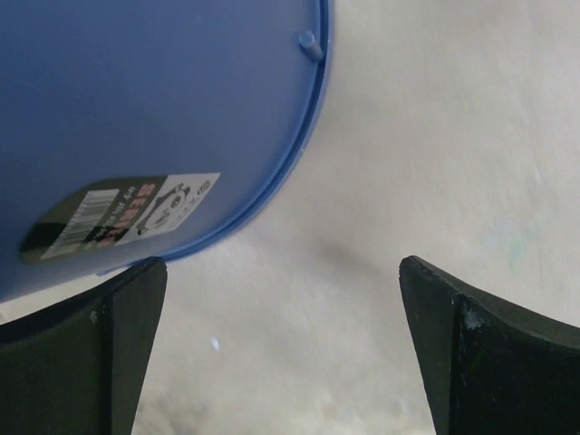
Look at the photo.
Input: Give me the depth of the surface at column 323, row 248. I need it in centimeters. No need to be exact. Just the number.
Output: 21
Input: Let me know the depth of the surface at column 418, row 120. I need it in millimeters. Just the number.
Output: 186
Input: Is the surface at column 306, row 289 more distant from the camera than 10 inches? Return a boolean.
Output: False
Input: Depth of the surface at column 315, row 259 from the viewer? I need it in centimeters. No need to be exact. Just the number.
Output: 21
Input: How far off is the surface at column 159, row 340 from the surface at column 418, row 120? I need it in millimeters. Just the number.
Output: 193
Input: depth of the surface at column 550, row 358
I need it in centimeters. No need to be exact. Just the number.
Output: 6
